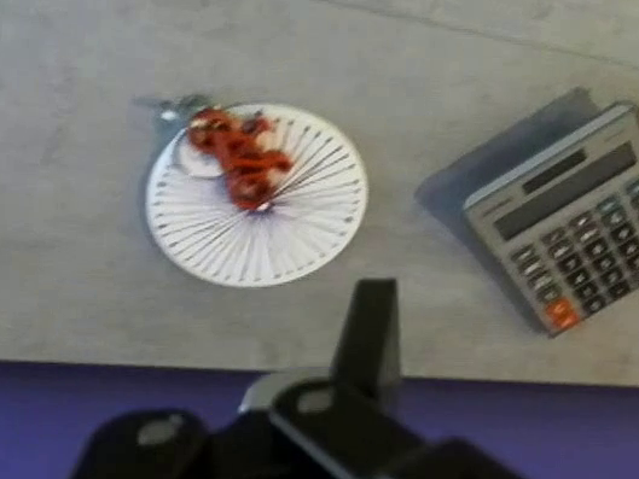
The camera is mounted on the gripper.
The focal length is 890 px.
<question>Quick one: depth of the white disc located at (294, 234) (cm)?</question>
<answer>From the viewpoint of this photo, the white disc located at (294, 234) is 45.7 cm away.</answer>
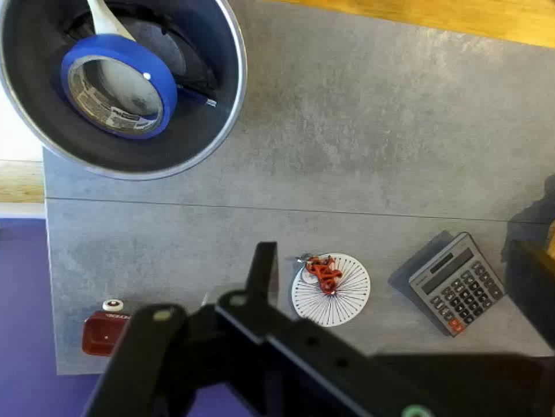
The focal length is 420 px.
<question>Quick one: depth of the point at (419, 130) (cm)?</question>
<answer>From the viewpoint of this photo, the point at (419, 130) is 49.9 cm away.</answer>
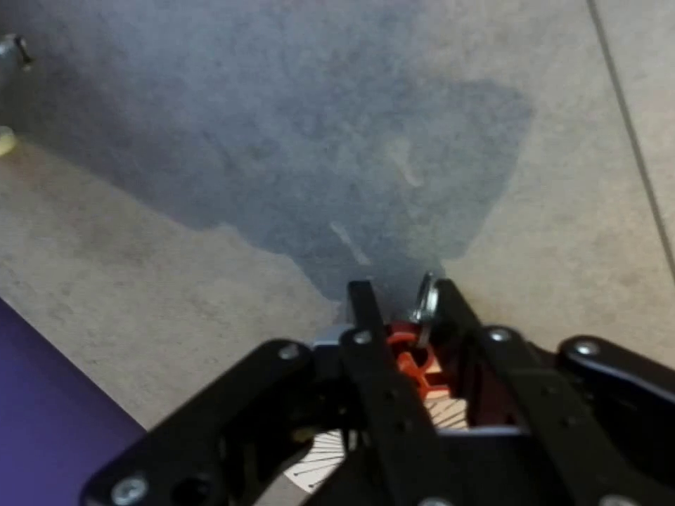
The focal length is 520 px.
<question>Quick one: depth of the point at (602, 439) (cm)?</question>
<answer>From the viewpoint of this photo, the point at (602, 439) is 8.7 cm away.</answer>
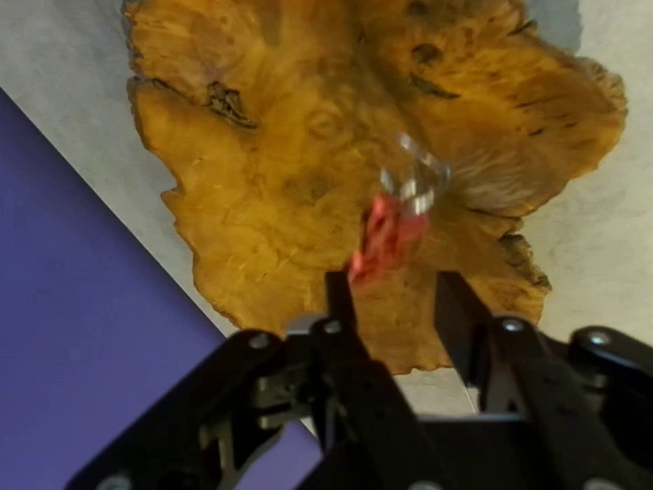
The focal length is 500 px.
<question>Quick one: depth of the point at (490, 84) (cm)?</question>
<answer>From the viewpoint of this photo, the point at (490, 84) is 22.6 cm away.</answer>
